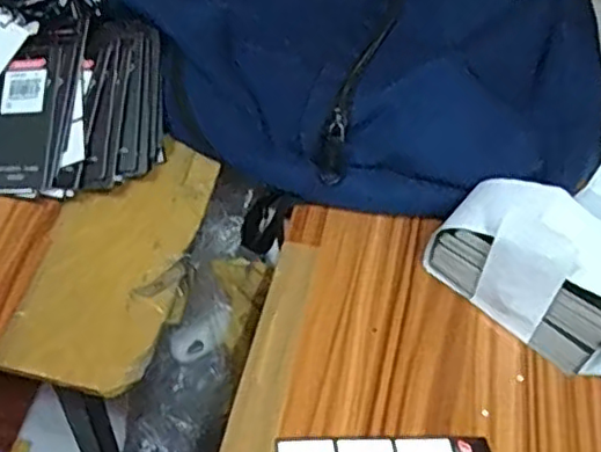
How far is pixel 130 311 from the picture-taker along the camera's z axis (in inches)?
17.75

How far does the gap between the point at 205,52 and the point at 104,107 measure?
0.293 feet

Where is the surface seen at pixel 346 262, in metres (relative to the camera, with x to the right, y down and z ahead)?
(0.031, 0.025, 0.493)

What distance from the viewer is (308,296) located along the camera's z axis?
0.472 metres

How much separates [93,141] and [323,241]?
0.178m

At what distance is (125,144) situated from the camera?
504mm

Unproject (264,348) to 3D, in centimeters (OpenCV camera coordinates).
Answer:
(-2.3, 7.6, 44.6)

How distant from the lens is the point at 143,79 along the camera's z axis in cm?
51.4

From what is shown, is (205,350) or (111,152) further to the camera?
(205,350)

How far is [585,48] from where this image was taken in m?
0.578

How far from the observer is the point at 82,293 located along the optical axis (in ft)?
1.490

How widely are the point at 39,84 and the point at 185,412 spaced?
29.1cm

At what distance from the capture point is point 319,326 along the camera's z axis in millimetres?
459

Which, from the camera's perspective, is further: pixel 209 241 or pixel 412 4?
pixel 412 4

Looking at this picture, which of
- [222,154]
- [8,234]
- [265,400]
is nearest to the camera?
[265,400]

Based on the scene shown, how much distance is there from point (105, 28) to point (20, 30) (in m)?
0.066

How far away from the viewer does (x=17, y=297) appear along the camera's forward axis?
1.478ft

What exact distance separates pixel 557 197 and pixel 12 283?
34.6 centimetres

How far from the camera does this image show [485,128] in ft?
1.596

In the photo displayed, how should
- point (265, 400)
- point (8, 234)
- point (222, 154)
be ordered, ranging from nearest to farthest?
1. point (265, 400)
2. point (8, 234)
3. point (222, 154)

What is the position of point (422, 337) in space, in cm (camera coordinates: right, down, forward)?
(7.6, 7.0, 46.3)

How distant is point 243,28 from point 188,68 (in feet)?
0.180
